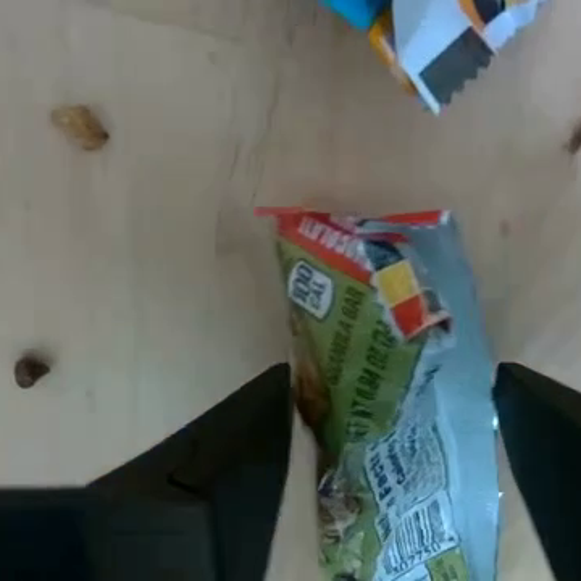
Say whether the green bar at (x=383, y=402) is less than 50 mm from the pincer tips.
[A] No
[B] Yes

B

